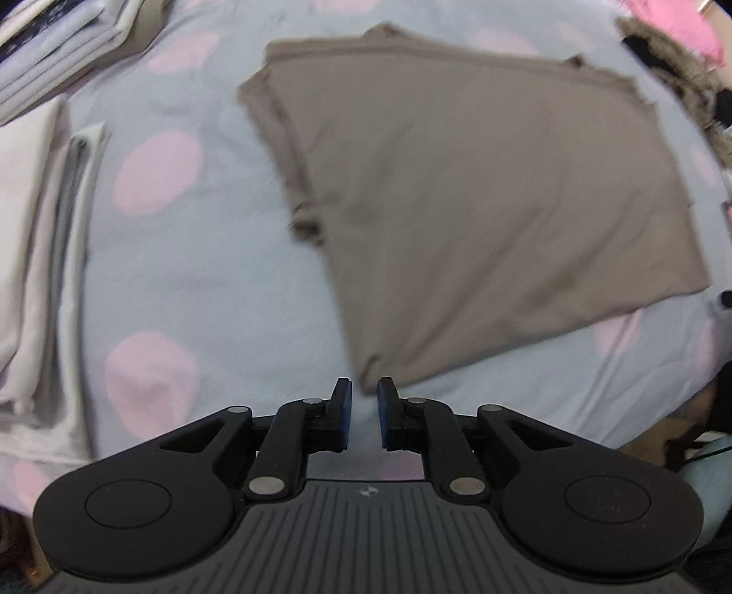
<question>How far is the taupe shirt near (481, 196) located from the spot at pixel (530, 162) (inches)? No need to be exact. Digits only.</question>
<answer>2</answer>
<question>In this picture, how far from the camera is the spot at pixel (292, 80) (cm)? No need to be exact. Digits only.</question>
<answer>20</answer>
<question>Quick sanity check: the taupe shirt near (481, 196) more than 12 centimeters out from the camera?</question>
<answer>Yes</answer>
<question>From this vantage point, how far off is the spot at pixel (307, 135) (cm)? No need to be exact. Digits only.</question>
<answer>20</answer>
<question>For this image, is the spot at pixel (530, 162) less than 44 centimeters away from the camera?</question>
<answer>Yes</answer>
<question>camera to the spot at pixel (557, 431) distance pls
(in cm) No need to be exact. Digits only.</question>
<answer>8</answer>
